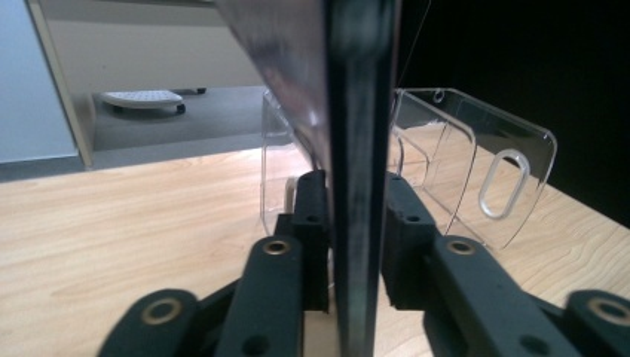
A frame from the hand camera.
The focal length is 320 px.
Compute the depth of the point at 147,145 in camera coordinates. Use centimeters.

About 158.7 cm.

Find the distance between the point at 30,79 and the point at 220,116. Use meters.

About 0.923 m.

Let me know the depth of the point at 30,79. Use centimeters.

About 112.0 cm.

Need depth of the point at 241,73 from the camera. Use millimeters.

About 1470 mm.

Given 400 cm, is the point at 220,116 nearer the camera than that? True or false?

True.

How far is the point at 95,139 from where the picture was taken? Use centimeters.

About 157.4 cm.

